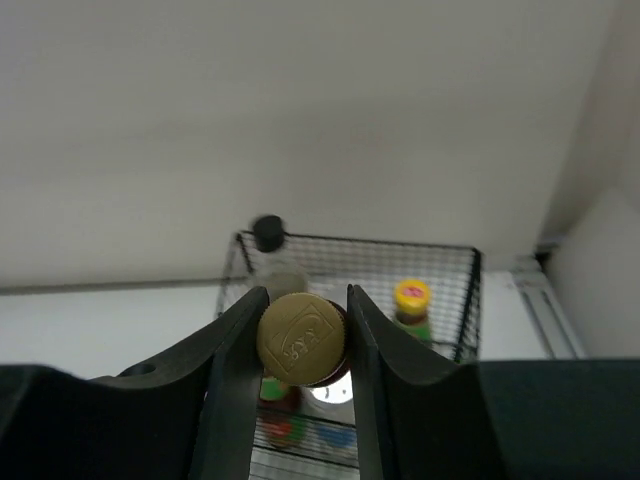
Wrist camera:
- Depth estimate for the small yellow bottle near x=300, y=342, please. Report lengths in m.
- 0.120 metres from the camera.
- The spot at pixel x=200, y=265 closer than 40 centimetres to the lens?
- No.
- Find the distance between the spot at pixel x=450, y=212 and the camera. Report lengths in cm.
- I'd say 61.8 centimetres.
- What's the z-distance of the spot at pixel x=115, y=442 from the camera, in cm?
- The spot at pixel x=115, y=442 sits about 4.7 centimetres away.
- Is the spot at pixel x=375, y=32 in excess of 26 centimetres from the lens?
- Yes.
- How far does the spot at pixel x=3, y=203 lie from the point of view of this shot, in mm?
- Its depth is about 620 millimetres.
